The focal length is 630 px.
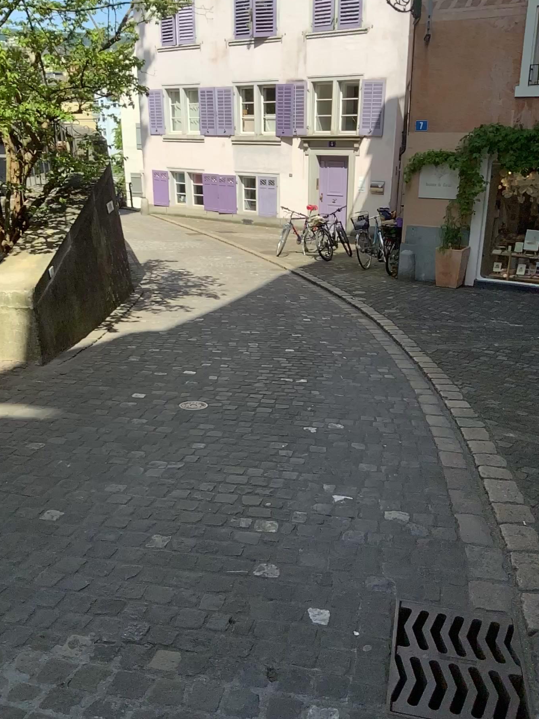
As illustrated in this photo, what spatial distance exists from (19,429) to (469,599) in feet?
8.70

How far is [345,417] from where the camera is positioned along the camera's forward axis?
4099 mm

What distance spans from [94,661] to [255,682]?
477 millimetres

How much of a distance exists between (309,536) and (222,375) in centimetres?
255

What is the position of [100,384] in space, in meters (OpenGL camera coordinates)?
(-1.24, -0.18, -4.66)

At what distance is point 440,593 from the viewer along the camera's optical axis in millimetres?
2220

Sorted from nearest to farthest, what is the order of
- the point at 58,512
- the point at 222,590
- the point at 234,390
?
1. the point at 222,590
2. the point at 58,512
3. the point at 234,390

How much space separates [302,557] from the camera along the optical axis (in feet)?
7.93

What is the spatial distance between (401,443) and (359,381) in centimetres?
136

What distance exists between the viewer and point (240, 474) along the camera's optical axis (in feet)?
10.4

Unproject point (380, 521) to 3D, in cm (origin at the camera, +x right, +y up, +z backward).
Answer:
(47, -69, -270)

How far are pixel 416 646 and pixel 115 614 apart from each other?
966 mm

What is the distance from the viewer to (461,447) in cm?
360

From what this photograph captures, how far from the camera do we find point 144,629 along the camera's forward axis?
78.9 inches

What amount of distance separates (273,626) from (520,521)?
48.3 inches

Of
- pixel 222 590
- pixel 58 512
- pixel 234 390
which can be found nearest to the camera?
pixel 222 590

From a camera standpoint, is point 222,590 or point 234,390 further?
point 234,390

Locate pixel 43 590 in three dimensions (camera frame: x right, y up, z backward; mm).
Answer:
(-782, -798, -2207)

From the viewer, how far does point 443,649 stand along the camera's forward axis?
1969mm

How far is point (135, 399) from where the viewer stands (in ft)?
14.2

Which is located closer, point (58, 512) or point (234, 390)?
point (58, 512)

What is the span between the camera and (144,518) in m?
2.70
